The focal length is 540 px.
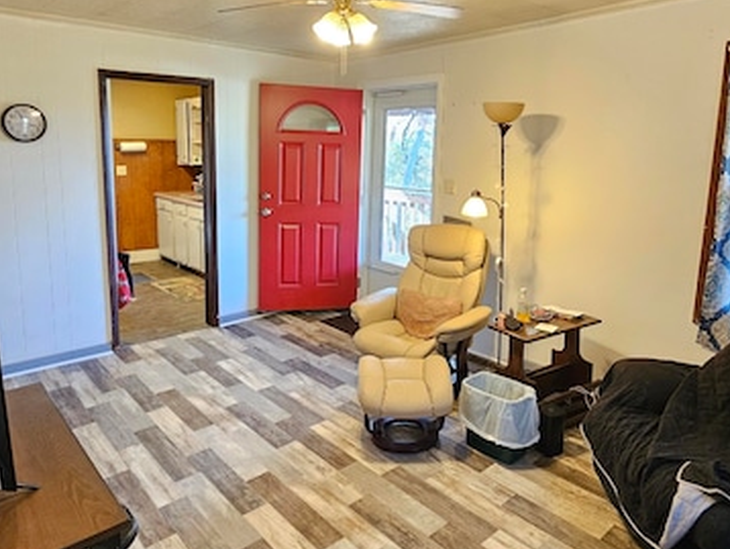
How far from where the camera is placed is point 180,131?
21.1 feet

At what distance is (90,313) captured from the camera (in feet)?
12.8

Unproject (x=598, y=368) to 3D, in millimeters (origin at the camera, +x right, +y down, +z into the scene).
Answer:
(1411, 542, 3286)

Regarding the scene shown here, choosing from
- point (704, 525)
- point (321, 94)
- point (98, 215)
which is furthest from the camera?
point (321, 94)

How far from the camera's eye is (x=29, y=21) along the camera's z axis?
130 inches

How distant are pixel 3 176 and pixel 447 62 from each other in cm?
304

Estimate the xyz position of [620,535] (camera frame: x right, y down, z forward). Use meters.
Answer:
(1.00, 1.00, 2.20)

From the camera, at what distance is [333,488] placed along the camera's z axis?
250cm

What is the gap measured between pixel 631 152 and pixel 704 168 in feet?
1.29

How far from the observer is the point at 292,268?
478 cm

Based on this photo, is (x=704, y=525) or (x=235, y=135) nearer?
(x=704, y=525)

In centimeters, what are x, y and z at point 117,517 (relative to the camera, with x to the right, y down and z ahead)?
(-65, 63, 155)

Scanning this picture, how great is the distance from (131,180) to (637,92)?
5600 mm

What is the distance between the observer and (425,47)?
13.1 feet

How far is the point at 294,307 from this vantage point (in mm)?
4846

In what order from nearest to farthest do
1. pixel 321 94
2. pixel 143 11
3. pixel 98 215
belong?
pixel 143 11 < pixel 98 215 < pixel 321 94

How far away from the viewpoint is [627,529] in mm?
2183

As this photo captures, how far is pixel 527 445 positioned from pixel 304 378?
1502 millimetres

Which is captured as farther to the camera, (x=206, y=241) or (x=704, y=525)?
(x=206, y=241)

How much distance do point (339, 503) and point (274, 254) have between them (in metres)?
2.66

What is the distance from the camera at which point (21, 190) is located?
348 centimetres

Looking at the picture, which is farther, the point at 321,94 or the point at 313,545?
the point at 321,94

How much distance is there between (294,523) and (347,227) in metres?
2.93
